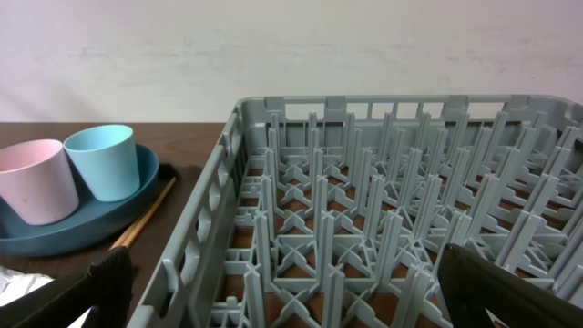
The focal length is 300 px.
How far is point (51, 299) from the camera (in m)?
0.061
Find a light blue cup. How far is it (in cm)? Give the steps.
Location: (89, 142)
Endpoints: (96, 126), (110, 201)
Size in the image = √((110 - 96)² + (201 - 126)²) = 76 px
Actual size ≈ 9.8 cm
Depth = focal length × actual size / size in the image = 300 × 9.8 / 76 = 38.7 cm
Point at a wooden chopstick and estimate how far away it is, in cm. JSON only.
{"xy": [132, 235], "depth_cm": 32.8}
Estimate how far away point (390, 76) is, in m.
0.557
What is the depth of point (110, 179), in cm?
35.9
